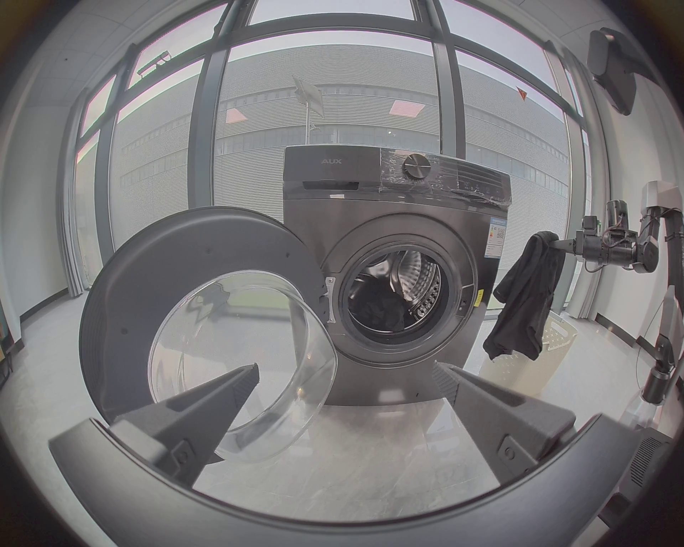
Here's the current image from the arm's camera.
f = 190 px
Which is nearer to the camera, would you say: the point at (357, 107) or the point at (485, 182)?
The point at (485, 182).
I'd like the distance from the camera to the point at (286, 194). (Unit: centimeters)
38.8 centimetres.
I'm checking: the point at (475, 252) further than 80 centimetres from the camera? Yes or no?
No.
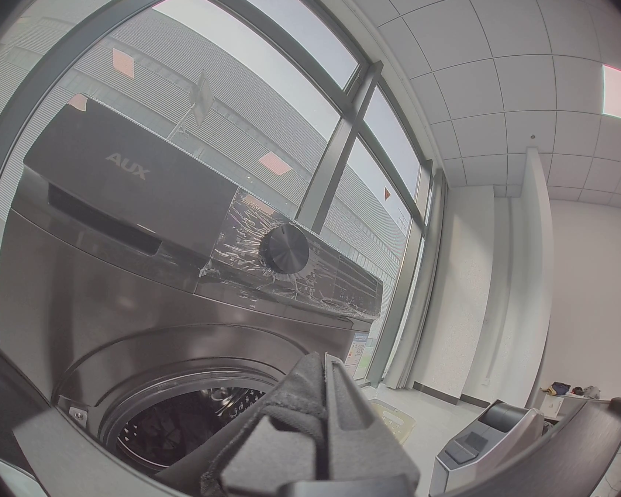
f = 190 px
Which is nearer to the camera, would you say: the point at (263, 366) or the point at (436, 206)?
The point at (263, 366).
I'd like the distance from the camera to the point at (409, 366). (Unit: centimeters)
176.5 centimetres.
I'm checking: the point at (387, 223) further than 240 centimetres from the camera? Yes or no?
No.
